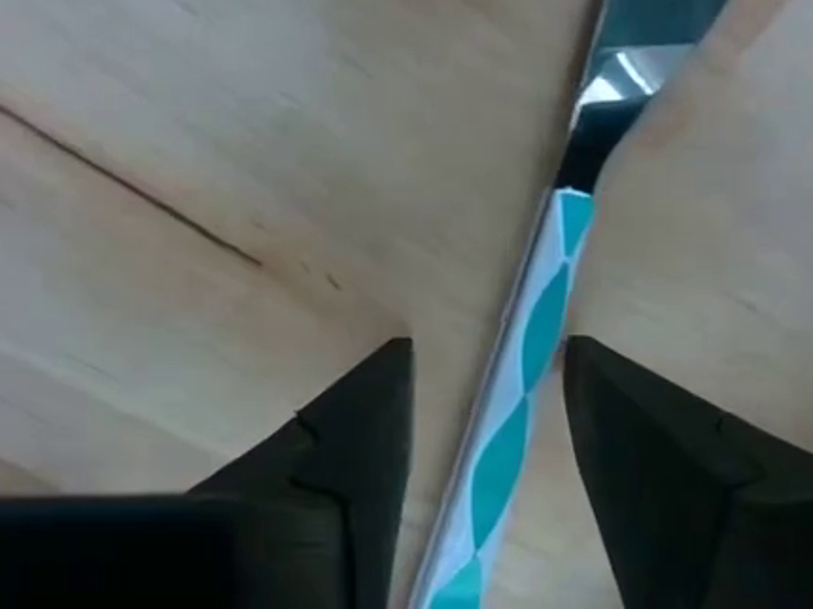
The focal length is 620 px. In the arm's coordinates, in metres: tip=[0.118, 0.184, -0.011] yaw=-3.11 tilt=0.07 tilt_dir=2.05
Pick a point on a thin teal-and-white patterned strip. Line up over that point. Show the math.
Thin teal-and-white patterned strip: at (456, 574)
Spot straight below the gripper: (501, 369)
Gap right in the image ≈ -0.008 m
Gap up in the image ≈ -0.050 m
Image right, in the arm's axes = (cos(yaw), sin(yaw)) = (cos(-3.11), sin(-3.11)) = (-1.000, -0.032)
Image up, in the arm's axes = (-sin(yaw), cos(yaw)) = (0.032, -1.000)
Move = gap right × image right + gap up × image up = -0.008 × (-1.000, -0.032) + (-0.050) × (0.032, -1.000) = (0.006, 0.050) m
Goal = tip + move = (0.118, 0.184) + (0.006, 0.050) = (0.124, 0.234) m
Distance to move = √(0.006² + 0.050²) = 0.050 m
Already lined up (within 0.02 m)? 0.050 ≥ 0.02, so no
